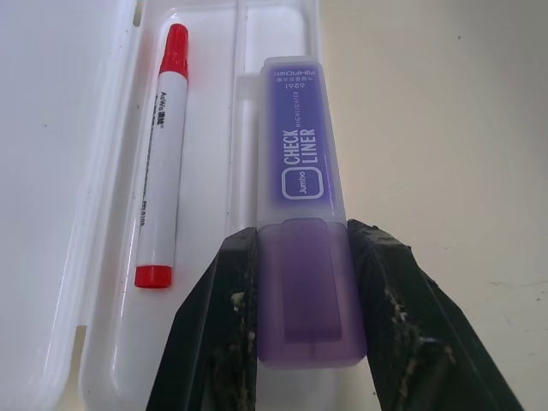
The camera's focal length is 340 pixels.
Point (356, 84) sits 6.3in from the camera.
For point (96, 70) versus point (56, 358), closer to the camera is point (56, 358).
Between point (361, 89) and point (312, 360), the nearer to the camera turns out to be point (312, 360).
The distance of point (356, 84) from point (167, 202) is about 4.1in.
